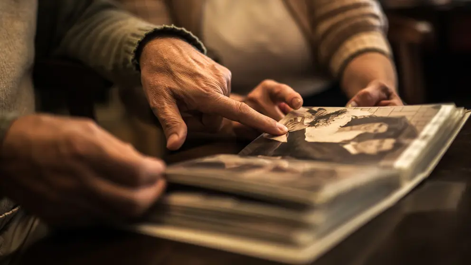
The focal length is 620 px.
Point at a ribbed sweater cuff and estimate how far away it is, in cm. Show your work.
Pixel: (156, 33)
Opposite edges: (125, 44), (197, 37)
Apparent size = √((197 − 125)² + (44 − 37)²) = 72 px
Real size ≈ 8.5 cm
Distance = focal length × real size / apparent size = 620 × 8.5 / 72 = 73.2 cm
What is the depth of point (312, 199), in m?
0.439
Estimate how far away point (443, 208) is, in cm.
50.5
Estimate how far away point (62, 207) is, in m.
0.469
